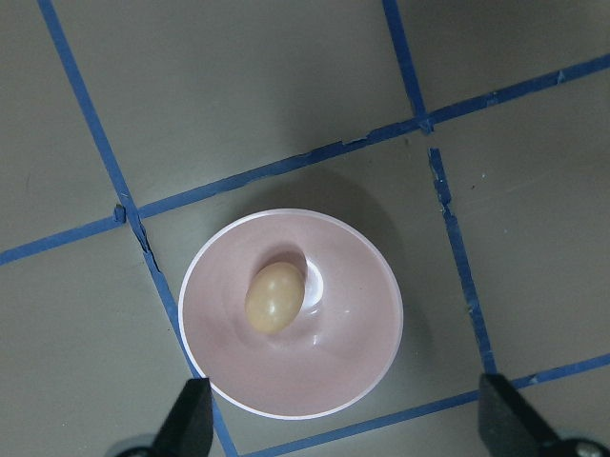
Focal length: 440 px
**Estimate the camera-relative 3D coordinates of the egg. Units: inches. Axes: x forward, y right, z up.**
[13.0, -0.9, -1.8]

